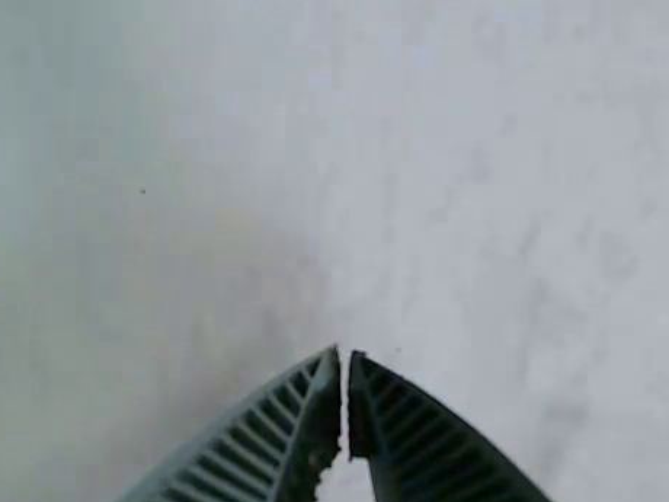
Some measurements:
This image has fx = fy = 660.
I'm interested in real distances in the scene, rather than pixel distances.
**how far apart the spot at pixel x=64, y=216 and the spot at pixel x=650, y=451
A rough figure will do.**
The spot at pixel x=64, y=216 and the spot at pixel x=650, y=451 are 14 cm apart.

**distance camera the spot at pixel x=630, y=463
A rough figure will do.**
The spot at pixel x=630, y=463 sits 14 cm from the camera.

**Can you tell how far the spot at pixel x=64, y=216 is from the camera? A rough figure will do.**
The spot at pixel x=64, y=216 is at a depth of 16 cm.

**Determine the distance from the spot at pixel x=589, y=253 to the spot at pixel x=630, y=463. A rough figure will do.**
In the real scene, the spot at pixel x=589, y=253 and the spot at pixel x=630, y=463 are separated by 5 cm, point to point.

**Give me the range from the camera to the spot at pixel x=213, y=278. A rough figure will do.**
The depth at the spot at pixel x=213, y=278 is 15 cm.

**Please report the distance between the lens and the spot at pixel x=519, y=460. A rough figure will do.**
The depth at the spot at pixel x=519, y=460 is 14 cm.

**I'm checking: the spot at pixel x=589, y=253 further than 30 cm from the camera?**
no

